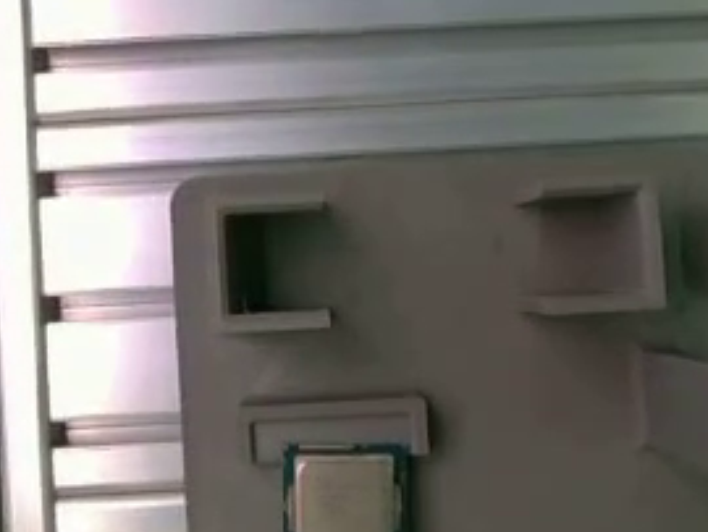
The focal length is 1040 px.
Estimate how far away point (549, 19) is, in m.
0.34
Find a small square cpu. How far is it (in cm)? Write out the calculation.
Position in the image: (347, 491)
Opposite edges: (284, 507), (407, 507)
Size in pixels = 407 - 284 = 123 px
Actual size ~ 3.7 cm
Distance = focal length * actual size / size in pixels = 1040 * 3.7 / 123 = 31.3 cm
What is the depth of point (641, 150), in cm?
33.5
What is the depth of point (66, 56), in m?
0.34
